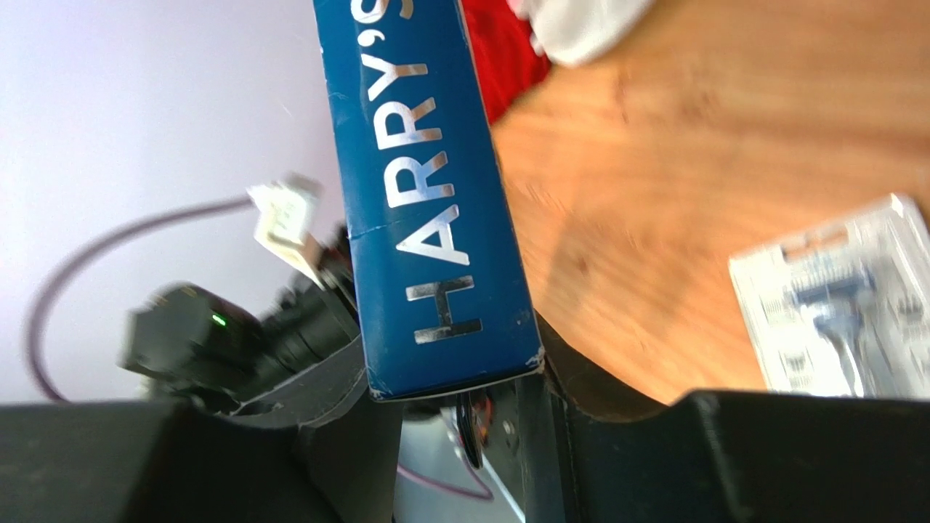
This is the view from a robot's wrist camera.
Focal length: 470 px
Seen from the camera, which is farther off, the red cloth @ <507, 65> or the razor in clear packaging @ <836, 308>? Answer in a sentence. Out of the red cloth @ <507, 65> and the razor in clear packaging @ <836, 308>, the one further from the camera is the red cloth.
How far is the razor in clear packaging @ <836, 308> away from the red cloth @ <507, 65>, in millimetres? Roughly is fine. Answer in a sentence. The vector from the razor in clear packaging @ <836, 308> to the red cloth @ <507, 65> has a length of 404 mm.
